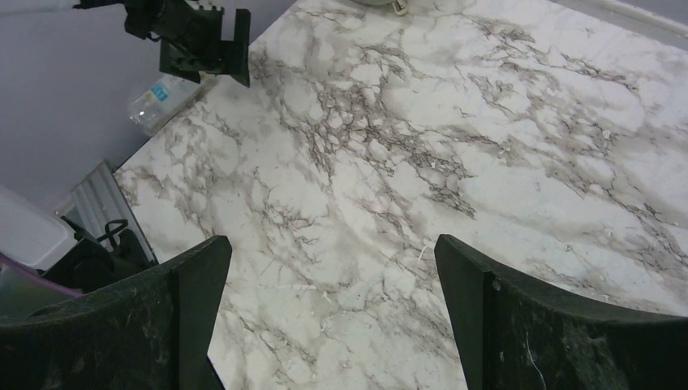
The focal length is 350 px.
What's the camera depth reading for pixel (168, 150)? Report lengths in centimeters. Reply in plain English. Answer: The distance from the camera to pixel (168, 150) is 65.5 cm.
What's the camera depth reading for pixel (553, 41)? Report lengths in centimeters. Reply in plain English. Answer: Pixel (553, 41) sits 48.7 cm from the camera.
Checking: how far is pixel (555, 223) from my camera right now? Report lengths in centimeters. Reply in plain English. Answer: Pixel (555, 223) is at a depth of 39.8 cm.
